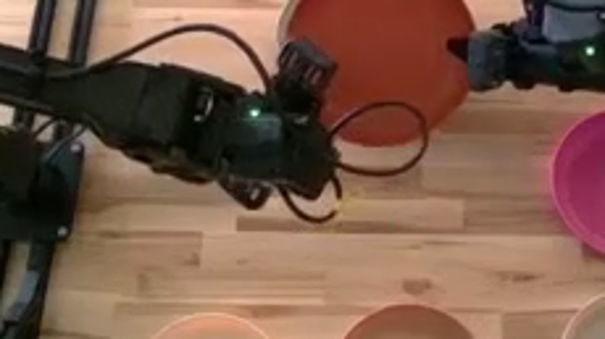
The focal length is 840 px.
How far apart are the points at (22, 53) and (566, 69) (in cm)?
46.9
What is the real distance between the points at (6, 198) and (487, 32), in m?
0.559
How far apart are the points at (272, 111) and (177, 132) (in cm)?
13.7
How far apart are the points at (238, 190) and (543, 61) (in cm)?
32.4
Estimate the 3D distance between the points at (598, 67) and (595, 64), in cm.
0.5
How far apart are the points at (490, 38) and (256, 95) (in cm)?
22.8
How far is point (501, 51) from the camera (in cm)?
76.6
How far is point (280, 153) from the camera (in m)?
0.662
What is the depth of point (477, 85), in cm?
76.2
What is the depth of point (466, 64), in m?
0.766
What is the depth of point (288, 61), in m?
0.780
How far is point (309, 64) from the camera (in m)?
0.770
